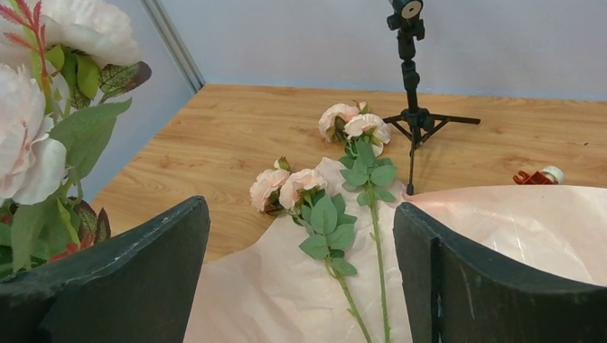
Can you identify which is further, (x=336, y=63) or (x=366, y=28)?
(x=336, y=63)

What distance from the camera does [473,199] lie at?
1.588 ft

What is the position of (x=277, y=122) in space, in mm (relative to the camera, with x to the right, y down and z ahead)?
(-51, -100, 789)

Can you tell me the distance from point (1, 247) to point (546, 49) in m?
0.67

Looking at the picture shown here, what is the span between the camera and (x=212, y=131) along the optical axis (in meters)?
0.84

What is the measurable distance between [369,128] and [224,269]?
31.1 centimetres

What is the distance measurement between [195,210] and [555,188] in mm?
418

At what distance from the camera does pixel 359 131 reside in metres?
0.62

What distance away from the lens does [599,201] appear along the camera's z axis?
384 millimetres

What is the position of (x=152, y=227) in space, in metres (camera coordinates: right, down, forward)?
(-0.042, 0.016, 0.111)

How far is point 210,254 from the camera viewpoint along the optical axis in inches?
23.53

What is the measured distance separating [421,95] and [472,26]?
0.16 meters

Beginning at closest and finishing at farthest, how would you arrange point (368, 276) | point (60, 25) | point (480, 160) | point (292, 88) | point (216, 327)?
point (60, 25), point (216, 327), point (368, 276), point (480, 160), point (292, 88)

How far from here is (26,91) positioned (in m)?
0.18

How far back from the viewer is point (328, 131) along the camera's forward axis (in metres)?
0.67

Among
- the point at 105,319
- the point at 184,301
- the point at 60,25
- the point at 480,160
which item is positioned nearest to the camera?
the point at 105,319

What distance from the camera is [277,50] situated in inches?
32.42

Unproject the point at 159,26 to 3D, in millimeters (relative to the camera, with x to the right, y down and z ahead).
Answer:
(-341, -345, 916)

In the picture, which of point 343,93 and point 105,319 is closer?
point 105,319

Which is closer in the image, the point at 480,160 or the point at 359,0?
the point at 480,160

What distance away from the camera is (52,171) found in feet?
0.60

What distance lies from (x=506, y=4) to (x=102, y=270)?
629 millimetres

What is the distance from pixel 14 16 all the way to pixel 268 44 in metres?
0.67
